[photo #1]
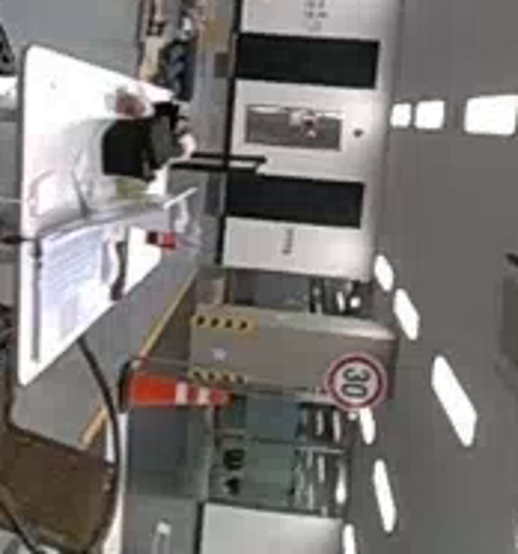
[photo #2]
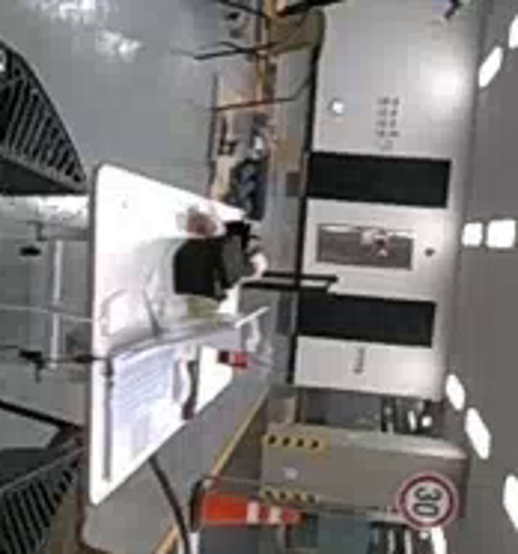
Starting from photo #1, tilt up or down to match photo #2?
up
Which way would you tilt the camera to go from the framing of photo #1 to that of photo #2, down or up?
up
